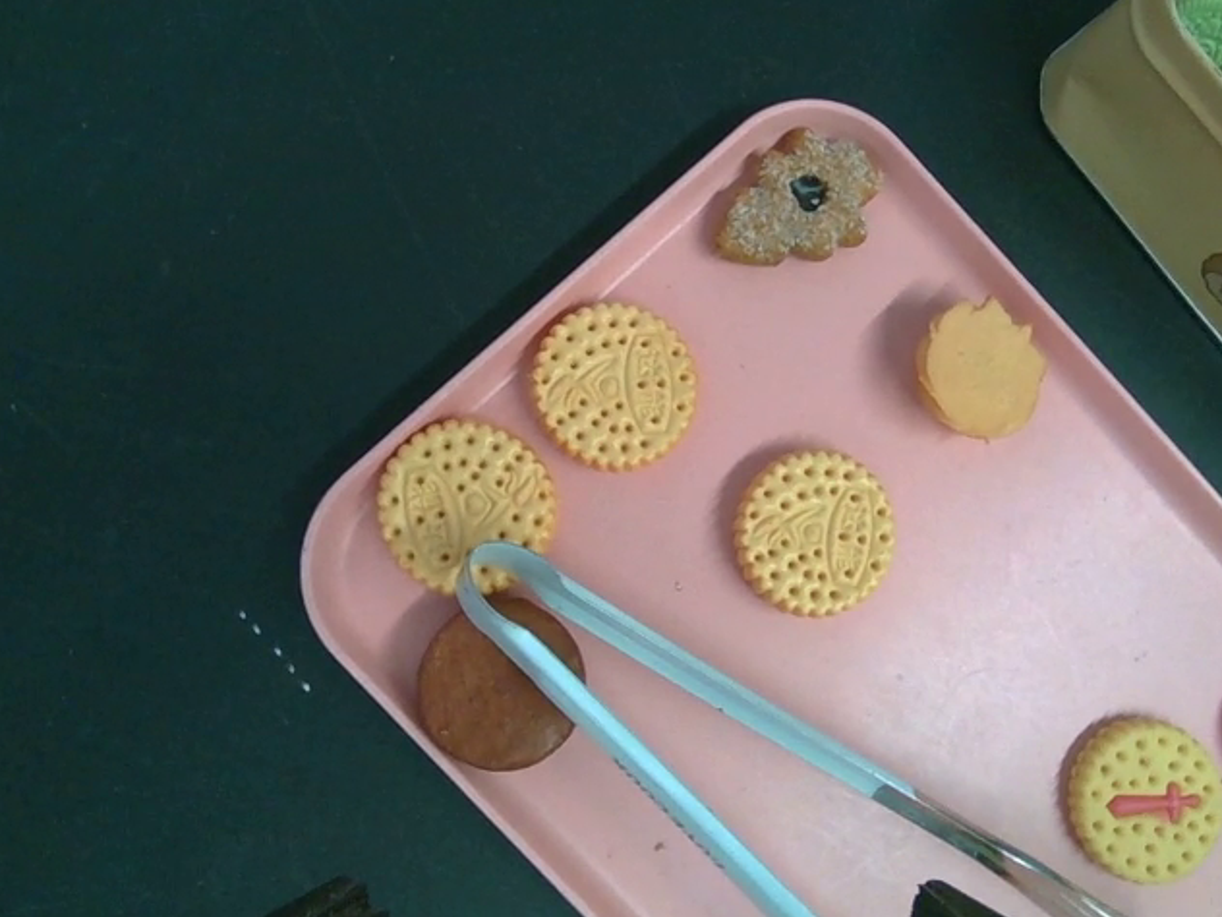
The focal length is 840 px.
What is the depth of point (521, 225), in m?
0.249
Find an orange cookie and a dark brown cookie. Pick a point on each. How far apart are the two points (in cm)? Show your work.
Orange cookie: pixel (466, 486), depth: about 22.9 cm
Dark brown cookie: pixel (494, 722), depth: about 21.8 cm
Gap in the image plane: about 6.1 cm
Depth gap = 22.9 - 21.8 = 1.1 cm
Total distance = sqrt(gap in the image plane^2 + depth gap^2) = sqrt(6.1^2 + 1.1^2) = 6.2 cm
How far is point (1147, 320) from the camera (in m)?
0.271
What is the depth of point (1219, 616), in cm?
26.5
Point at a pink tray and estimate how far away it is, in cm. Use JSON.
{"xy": [1087, 596], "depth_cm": 26.0}
